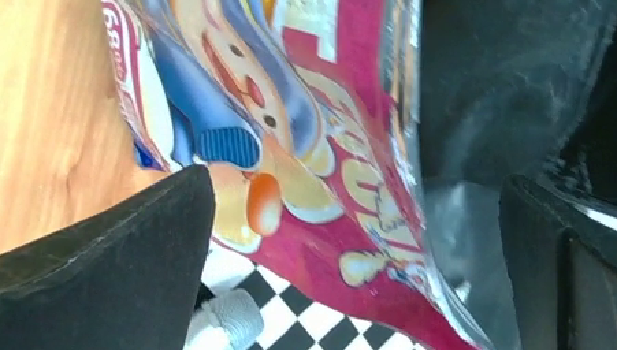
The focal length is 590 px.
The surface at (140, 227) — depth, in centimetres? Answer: The depth is 11.2cm.
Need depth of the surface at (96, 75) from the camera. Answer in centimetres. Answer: 38.0cm, roughly.
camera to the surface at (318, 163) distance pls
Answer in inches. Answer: Close to 7.5in.
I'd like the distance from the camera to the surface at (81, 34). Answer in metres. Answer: Close to 0.367m.
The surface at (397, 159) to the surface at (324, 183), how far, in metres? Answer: Just about 0.071m.
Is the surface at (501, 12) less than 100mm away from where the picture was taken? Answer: Nope.
